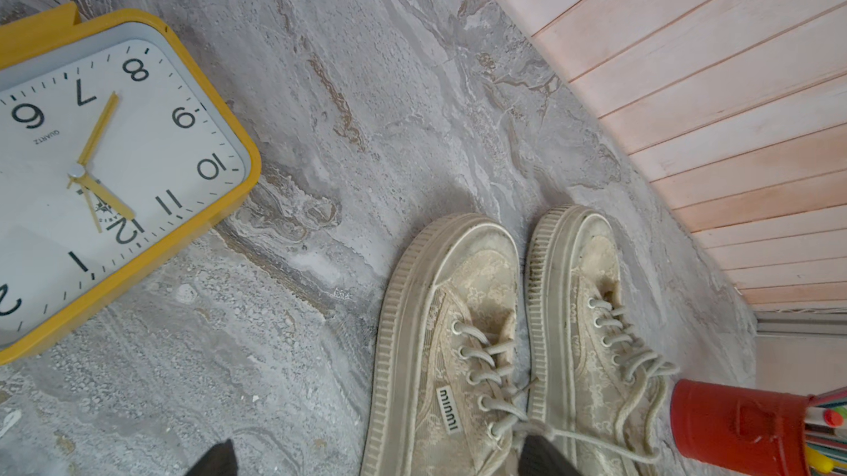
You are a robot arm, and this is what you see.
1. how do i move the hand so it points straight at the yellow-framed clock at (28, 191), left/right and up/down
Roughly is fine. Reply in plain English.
Slide 15 centimeters to the left and 3 centimeters up.
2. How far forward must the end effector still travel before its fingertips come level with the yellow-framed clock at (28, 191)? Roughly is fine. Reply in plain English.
Close to 9 centimeters.
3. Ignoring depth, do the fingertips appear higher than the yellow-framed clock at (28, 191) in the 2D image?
No.
